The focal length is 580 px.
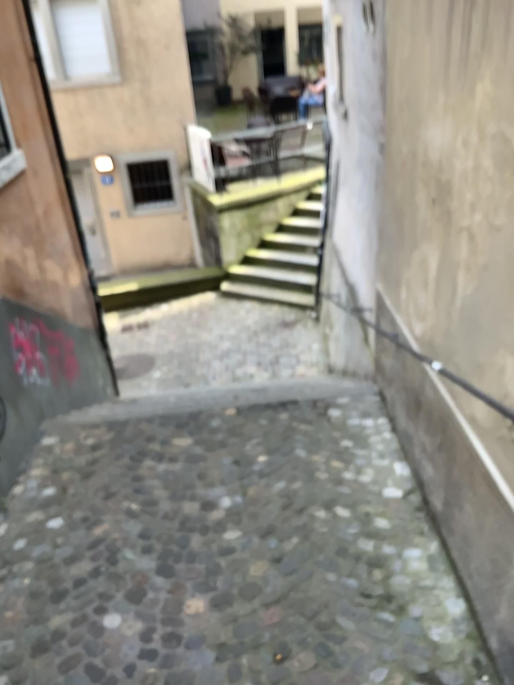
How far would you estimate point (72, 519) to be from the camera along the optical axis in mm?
3195

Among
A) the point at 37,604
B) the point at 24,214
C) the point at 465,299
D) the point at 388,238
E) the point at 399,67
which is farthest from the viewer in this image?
the point at 24,214

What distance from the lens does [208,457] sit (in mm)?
3602

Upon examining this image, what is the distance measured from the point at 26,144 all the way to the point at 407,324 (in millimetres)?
3244

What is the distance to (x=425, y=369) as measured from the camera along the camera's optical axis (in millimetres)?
2916

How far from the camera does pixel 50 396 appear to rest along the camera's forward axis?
4.53 metres

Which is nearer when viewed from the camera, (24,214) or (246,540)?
(246,540)

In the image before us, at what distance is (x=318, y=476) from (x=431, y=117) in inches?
78.0

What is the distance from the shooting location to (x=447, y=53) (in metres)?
2.24

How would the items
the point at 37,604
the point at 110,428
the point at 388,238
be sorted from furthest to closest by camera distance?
the point at 110,428, the point at 388,238, the point at 37,604

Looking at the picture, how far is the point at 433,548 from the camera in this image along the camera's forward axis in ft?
9.15

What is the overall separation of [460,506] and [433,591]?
441mm

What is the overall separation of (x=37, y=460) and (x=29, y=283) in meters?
1.29

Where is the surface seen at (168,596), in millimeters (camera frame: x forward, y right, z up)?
(2691, -403, -1209)

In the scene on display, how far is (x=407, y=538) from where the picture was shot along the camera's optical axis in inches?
113

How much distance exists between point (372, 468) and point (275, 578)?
0.94 m

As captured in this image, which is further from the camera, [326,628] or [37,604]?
[37,604]

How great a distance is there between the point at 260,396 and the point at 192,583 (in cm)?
164

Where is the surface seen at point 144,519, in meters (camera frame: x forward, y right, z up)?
(3.15, -0.60, -1.00)

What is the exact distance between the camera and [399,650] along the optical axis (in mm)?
2350

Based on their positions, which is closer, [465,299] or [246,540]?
[465,299]

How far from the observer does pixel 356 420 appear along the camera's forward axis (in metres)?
3.83

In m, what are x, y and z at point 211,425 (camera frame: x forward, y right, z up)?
(3.91, -0.30, -0.61)
